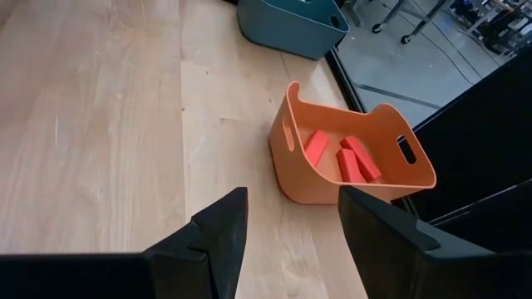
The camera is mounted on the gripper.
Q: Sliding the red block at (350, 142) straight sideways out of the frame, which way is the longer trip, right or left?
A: left
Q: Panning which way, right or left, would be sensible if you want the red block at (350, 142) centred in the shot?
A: right
